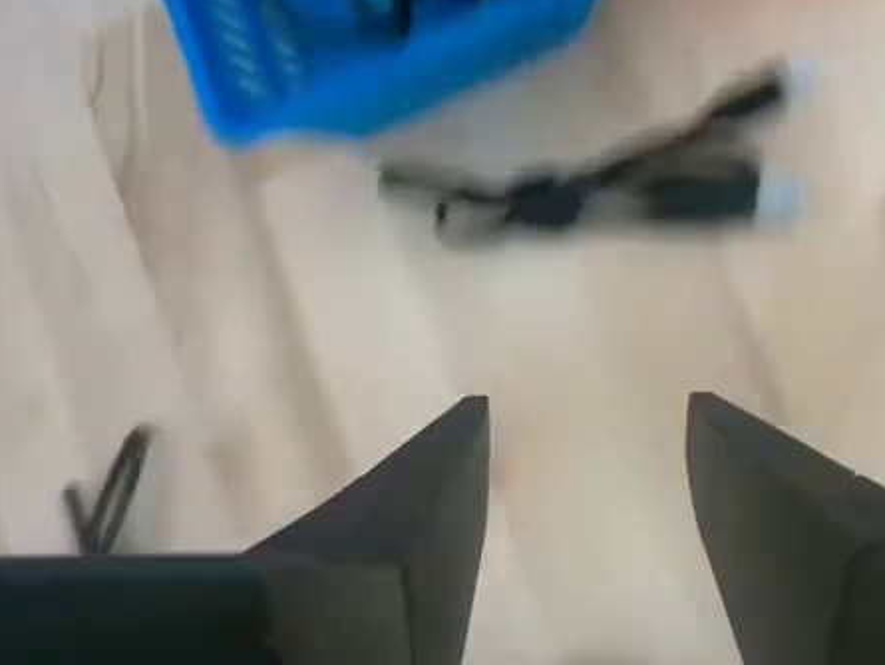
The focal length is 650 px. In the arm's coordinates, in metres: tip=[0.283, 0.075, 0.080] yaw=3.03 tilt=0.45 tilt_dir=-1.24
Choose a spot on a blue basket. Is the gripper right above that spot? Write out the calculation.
Blue basket: at (261, 66)
Spot straight below the gripper: (626, 385)
Error right in the image ≈ -0.102 m
Error up in the image ≈ 0.093 m
Image right, in the arm's axes = (cos(yaw), sin(yaw)) = (cos(3.03), sin(3.03)) = (-0.994, 0.111)
Image up, in the arm's axes = (-sin(yaw), cos(yaw)) = (-0.111, -0.994)
Move = error right × image right + error up × image up = -0.102 × (-0.994, 0.111) + 0.093 × (-0.111, -0.994) = (0.091, -0.104) m
Target = tip + move = (0.283, 0.075) + (0.091, -0.104) = (0.374, -0.029) m
Length of the move = √(0.091² + (-0.104)²) = 0.138 m
Lined up (within 0.02 m)? 0.138 ≥ 0.02, so no
